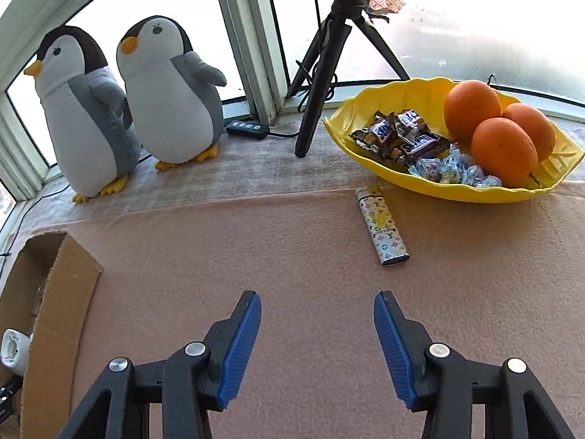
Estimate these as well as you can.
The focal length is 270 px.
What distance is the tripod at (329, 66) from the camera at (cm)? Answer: It's 24.8 centimeters away.
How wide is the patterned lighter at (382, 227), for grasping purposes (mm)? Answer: Somewhere near 23 millimeters.
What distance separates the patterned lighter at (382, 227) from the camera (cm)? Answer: 21.9 centimeters from the camera.
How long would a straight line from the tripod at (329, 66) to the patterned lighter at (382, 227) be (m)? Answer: The distance is about 0.174 meters.
